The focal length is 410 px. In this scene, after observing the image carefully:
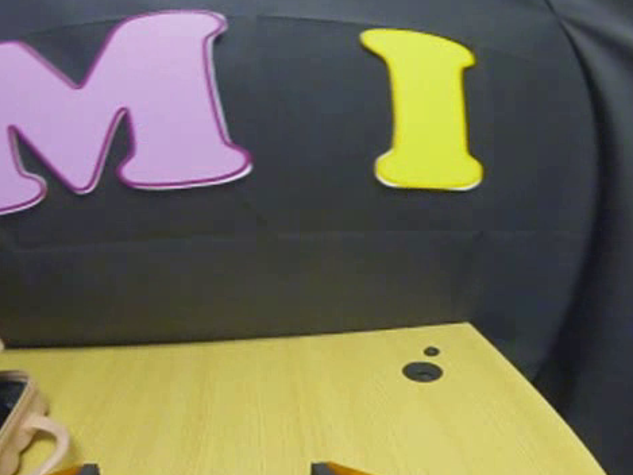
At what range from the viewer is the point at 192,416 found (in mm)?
412

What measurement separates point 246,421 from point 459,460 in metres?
0.25

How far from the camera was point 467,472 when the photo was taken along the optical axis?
327 mm

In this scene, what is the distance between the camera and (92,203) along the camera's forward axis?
1.438 ft

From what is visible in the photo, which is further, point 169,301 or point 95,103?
point 169,301

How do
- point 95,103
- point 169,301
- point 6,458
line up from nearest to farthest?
point 6,458 < point 95,103 < point 169,301

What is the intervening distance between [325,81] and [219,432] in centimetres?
46.6

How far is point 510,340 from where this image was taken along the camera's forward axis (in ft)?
2.24

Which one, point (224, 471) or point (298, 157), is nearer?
point (224, 471)

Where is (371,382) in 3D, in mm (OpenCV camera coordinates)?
(77, 199, 484)

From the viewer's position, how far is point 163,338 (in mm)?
549

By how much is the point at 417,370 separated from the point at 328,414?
0.15 meters

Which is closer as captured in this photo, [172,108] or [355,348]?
[172,108]

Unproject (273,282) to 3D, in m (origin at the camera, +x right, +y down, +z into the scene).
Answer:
(-0.058, 0.069, 0.542)

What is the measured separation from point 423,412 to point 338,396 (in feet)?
0.36

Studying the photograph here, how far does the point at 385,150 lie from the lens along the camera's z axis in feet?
1.60

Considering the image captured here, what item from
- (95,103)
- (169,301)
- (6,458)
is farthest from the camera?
(169,301)

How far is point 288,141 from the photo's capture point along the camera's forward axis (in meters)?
0.46

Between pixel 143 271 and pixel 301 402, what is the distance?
0.28 meters

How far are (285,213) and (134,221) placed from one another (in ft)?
0.60

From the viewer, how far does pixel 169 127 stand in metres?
0.42

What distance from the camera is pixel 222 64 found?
40.6 centimetres

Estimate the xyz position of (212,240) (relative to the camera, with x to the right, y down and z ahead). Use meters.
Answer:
(-0.127, 0.004, 0.497)
